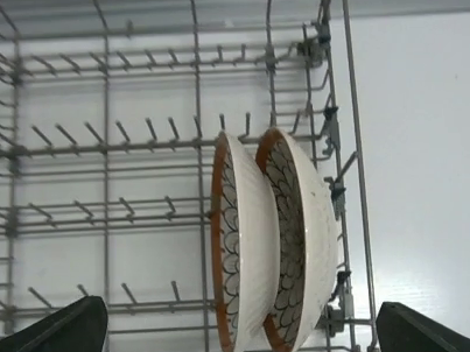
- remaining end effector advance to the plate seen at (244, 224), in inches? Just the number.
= 5.5
